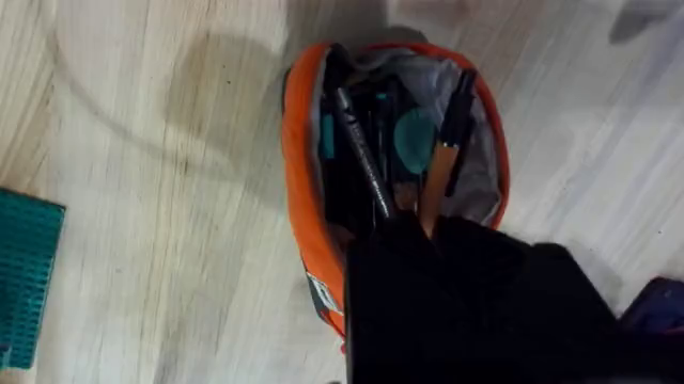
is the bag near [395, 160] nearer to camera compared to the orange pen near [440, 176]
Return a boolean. false
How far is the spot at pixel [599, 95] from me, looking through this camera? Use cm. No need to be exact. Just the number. 28
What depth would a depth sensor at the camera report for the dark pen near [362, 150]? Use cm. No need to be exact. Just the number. 23
